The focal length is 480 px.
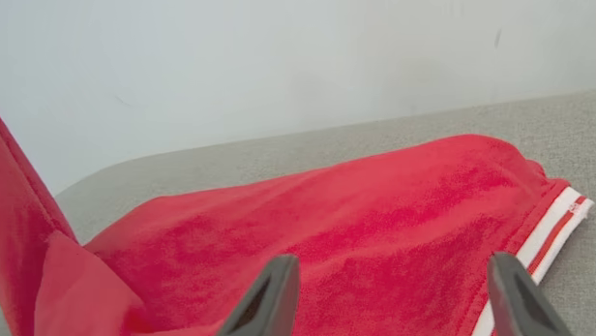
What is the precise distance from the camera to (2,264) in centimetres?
27.0

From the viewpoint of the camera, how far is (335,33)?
59.3cm

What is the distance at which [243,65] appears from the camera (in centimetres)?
67.8

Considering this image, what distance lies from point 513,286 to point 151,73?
73.0cm

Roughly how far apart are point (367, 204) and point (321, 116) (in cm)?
45.7

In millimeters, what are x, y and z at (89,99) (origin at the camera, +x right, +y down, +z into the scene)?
(-319, -104, 845)

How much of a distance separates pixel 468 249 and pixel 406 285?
3.0cm

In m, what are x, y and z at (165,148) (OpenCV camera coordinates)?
(-0.207, -0.029, 0.840)

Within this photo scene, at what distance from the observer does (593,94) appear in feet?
1.108

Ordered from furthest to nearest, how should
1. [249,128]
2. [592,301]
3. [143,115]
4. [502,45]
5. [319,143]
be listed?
[143,115]
[249,128]
[502,45]
[319,143]
[592,301]

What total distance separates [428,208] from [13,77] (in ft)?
2.849

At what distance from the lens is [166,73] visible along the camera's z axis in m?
0.743

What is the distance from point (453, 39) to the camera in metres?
0.533

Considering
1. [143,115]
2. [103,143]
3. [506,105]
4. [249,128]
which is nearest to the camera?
[506,105]

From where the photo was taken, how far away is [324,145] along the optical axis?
0.423m

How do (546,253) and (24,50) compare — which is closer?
(546,253)

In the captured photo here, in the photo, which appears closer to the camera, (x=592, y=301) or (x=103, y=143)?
(x=592, y=301)

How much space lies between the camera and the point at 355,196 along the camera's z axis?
0.237 m

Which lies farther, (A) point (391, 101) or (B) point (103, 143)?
(B) point (103, 143)

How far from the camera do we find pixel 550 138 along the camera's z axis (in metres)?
0.293

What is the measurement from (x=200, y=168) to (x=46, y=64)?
48.5 cm

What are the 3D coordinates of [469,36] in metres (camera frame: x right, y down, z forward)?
(0.190, -0.149, 0.521)

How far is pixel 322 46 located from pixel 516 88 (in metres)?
0.241
